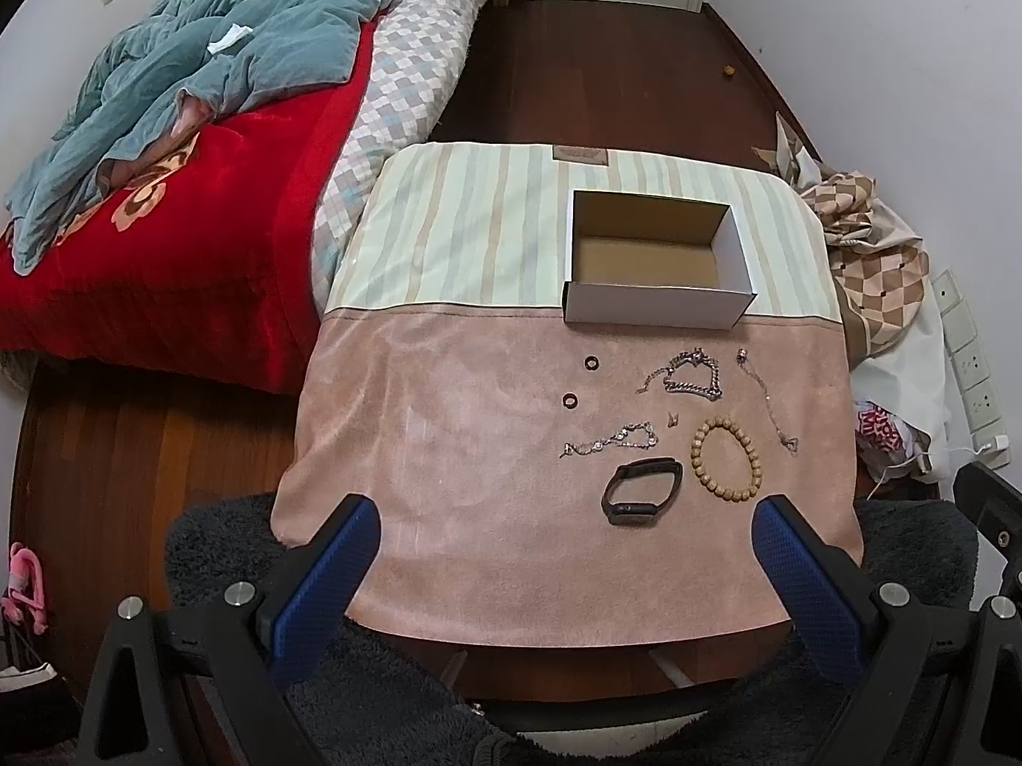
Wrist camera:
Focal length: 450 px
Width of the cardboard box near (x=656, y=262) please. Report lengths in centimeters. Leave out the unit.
19.3
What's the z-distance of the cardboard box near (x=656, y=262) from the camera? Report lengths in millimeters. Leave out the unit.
490
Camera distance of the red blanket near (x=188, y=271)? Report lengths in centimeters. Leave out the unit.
44.5
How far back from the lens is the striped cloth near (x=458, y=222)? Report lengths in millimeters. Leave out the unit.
501
